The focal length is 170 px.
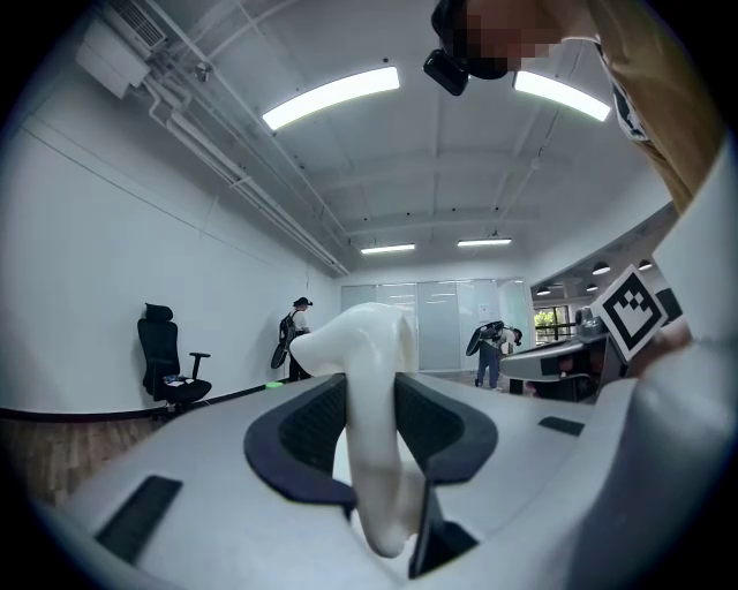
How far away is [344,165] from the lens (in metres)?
2.608

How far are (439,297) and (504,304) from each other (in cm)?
182.7

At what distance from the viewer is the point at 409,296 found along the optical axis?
4671 millimetres

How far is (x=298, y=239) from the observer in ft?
10.012

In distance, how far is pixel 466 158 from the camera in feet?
7.447

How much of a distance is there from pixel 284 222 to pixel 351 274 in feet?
9.486

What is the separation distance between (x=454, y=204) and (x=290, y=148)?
137.42 inches

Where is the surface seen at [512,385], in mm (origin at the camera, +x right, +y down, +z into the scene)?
(2387, 1527, 2179)

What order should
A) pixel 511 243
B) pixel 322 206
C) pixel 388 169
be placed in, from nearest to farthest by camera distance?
1. pixel 388 169
2. pixel 322 206
3. pixel 511 243

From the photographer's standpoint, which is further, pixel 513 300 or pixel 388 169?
pixel 513 300

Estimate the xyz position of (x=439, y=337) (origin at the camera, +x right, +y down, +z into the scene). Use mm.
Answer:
(1863, 1138, 4235)

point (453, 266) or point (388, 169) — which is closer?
point (388, 169)

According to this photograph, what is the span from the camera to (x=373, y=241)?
4.873 metres

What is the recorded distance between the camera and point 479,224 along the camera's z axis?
3.851 metres

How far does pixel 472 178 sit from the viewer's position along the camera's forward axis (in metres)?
2.693

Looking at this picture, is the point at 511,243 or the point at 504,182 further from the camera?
the point at 511,243

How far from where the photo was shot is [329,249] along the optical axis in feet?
14.545

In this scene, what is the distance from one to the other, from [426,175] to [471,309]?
338.6cm

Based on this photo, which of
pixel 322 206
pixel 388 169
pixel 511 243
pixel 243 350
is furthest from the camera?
pixel 511 243

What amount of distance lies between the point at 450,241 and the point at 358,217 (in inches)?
107.85

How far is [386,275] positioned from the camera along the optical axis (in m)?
4.954

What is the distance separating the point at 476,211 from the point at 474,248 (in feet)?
4.051

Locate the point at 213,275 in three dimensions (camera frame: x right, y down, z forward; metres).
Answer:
(-1.941, -0.217, 1.772)
